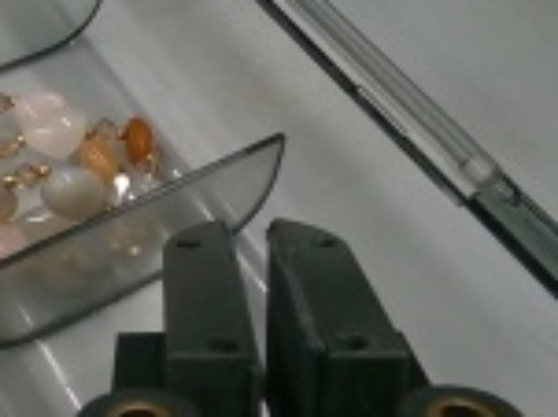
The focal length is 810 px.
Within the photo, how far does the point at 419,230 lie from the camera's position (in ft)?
0.507

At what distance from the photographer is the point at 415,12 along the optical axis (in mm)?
193

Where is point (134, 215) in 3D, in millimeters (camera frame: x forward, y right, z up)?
(118, -22, -1)

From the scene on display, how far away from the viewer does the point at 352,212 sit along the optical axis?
6.07 inches

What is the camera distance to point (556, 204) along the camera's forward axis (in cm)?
16.4

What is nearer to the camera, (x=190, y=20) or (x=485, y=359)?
(x=485, y=359)

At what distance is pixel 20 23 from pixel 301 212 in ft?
0.217

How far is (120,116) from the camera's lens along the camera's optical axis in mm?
157

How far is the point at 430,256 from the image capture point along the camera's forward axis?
151 millimetres

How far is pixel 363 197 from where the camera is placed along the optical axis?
157mm

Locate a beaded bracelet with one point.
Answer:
[1,167]

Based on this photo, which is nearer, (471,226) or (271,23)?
(471,226)

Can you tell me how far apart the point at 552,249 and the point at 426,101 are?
39mm

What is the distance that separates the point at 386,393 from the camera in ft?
0.239

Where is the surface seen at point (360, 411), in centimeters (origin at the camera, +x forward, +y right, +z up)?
(7.3, 0.7, -1.8)

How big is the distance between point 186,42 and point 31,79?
0.111 ft

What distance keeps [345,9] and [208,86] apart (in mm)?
44
